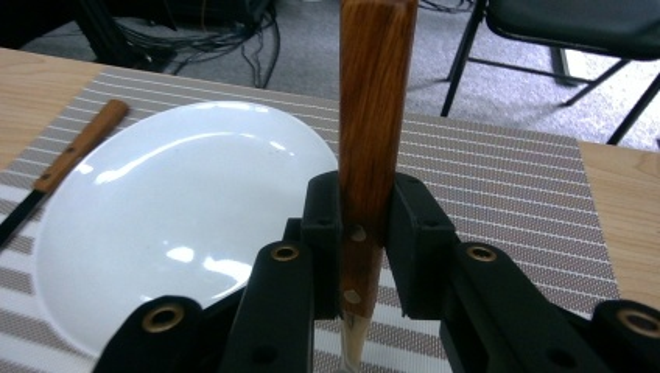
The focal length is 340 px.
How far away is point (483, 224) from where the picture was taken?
0.236 metres

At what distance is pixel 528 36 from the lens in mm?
726

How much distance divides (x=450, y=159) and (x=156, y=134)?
23.7 cm

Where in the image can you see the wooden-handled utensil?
(372, 117)

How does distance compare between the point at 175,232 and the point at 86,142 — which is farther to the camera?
the point at 86,142

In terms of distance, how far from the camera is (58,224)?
8.76 inches

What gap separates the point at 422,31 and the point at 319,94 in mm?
577

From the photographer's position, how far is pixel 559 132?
109.5 centimetres

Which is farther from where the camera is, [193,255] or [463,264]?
[193,255]

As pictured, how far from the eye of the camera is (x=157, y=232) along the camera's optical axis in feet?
0.755

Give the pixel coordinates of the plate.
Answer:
(179, 210)

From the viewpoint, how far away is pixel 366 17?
0.225 feet

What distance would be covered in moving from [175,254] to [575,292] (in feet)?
0.838

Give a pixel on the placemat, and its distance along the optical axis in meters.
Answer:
(505, 179), 0.258 meters

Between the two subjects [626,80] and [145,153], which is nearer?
[145,153]

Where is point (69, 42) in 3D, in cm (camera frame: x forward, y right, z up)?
(130.6, -101.1, 56.5)

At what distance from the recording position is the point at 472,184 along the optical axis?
0.256m

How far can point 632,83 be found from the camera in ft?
4.030

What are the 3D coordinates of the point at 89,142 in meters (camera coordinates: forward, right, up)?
(0.272, -0.194, 0.037)

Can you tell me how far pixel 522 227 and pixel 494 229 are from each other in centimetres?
2.0
